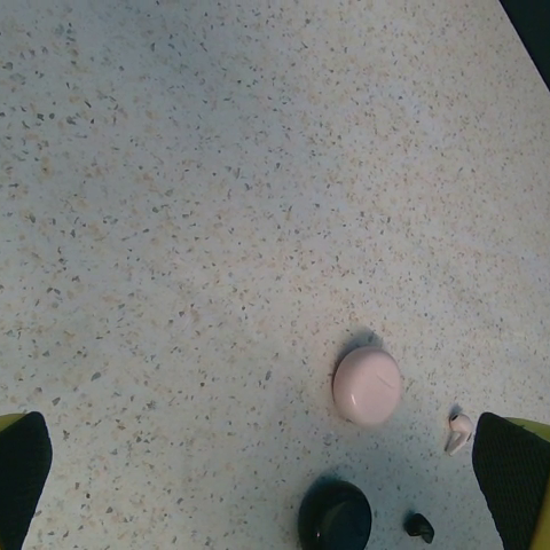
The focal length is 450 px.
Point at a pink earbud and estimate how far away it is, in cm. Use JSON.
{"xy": [458, 432], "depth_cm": 34.7}
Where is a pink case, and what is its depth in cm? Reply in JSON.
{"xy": [366, 386], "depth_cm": 26.7}
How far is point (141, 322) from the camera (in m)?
0.21
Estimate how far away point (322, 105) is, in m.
0.28
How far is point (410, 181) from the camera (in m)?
0.33
